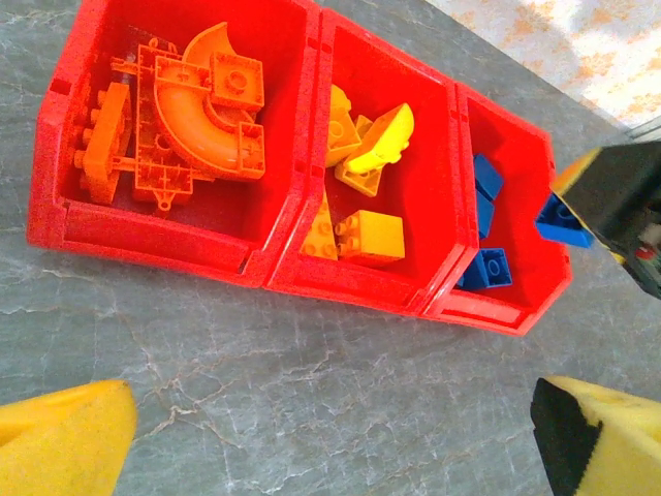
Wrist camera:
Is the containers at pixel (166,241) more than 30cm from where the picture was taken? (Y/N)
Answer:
N
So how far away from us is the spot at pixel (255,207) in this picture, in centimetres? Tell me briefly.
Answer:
The estimated depth of the spot at pixel (255,207) from the camera is 25.3cm.
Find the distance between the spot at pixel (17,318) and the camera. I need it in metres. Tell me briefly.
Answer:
The distance between the lens and the spot at pixel (17,318) is 0.203m.
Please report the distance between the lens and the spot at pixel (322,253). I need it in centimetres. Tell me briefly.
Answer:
Seen from the camera, the spot at pixel (322,253) lies at a depth of 28.8cm.
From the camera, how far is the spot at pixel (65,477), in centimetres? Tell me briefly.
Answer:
Seen from the camera, the spot at pixel (65,477) lies at a depth of 7.3cm.
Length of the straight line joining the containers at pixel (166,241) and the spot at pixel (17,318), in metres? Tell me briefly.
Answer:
As the crow flies, the containers at pixel (166,241) to the spot at pixel (17,318) is 0.083m.
